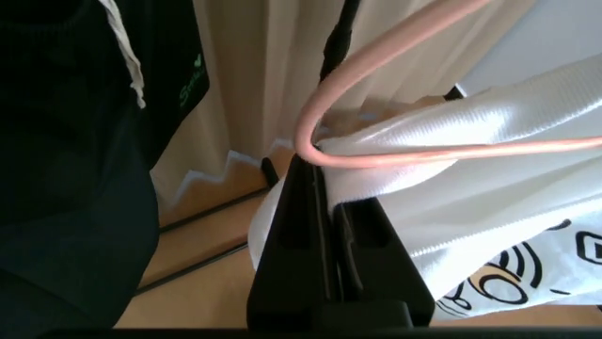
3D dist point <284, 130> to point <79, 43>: 92.1 centimetres
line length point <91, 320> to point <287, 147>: 95.3 centimetres
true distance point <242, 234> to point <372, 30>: 78.1 centimetres
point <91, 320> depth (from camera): 38.3 centimetres
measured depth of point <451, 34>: 100.1 centimetres
